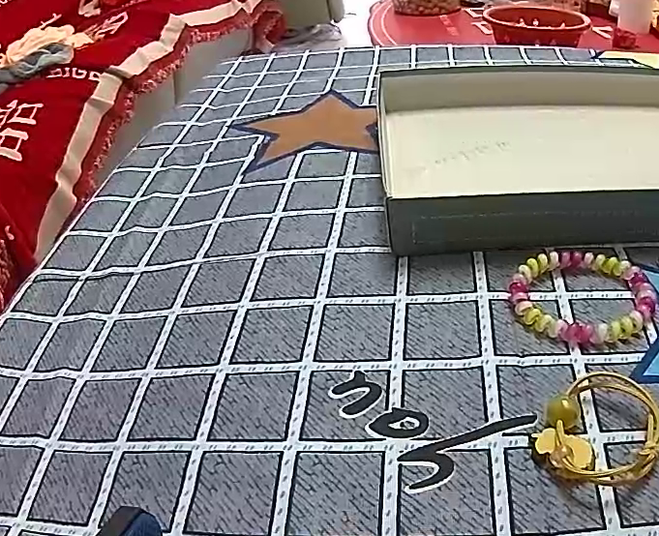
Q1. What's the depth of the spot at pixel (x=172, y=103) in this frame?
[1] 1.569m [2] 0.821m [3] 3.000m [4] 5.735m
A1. 1

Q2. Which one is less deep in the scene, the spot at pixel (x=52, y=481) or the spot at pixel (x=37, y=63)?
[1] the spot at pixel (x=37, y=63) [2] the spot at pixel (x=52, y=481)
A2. 2

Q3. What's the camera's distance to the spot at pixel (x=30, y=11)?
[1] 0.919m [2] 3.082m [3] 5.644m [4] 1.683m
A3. 4

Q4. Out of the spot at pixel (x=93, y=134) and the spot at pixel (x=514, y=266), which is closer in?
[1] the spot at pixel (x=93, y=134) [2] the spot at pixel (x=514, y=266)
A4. 2

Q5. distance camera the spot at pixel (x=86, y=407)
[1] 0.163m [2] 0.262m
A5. 2

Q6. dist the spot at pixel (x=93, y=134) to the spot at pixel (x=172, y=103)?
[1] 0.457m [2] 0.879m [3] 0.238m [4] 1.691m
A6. 1

